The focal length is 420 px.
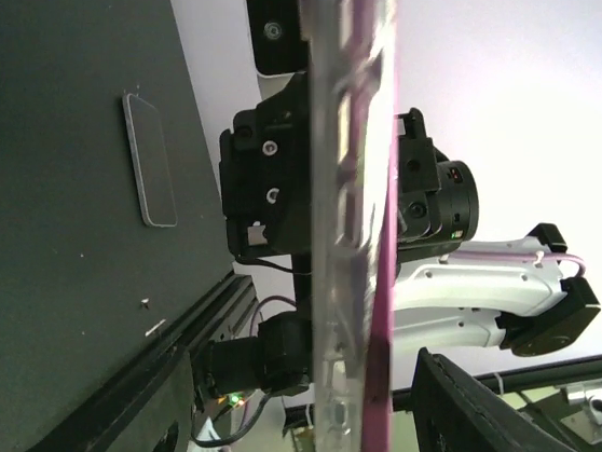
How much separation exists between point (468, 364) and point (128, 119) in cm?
71.9

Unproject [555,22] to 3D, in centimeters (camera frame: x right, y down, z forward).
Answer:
(42.7, -34.3, 70.9)

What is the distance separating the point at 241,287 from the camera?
0.728 metres

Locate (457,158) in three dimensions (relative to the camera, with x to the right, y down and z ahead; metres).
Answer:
(0.278, -0.120, 0.751)

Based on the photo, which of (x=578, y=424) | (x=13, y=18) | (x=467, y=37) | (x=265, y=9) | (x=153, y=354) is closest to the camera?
(x=265, y=9)

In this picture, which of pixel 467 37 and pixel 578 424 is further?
pixel 578 424

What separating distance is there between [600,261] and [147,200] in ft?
2.505

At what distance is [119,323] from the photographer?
36.4 centimetres

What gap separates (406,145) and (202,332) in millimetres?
389

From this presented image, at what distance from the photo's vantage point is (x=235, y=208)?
0.203 meters

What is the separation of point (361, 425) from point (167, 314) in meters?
0.392

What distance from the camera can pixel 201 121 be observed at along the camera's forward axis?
0.785 meters

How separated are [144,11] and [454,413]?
2.087 feet

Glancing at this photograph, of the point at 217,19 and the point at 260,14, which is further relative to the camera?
the point at 217,19

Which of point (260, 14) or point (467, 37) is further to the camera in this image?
point (467, 37)

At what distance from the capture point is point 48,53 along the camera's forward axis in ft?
1.126

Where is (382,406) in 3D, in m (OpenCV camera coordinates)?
(0.018, 0.040, 0.095)

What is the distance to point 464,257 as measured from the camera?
0.340m

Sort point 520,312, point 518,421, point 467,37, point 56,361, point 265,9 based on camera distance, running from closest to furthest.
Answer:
1. point 518,421
2. point 265,9
3. point 56,361
4. point 520,312
5. point 467,37

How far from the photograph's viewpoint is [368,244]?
77 millimetres

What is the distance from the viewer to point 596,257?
749 millimetres

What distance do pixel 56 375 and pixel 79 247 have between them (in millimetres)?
99

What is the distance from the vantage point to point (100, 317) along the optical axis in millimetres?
340
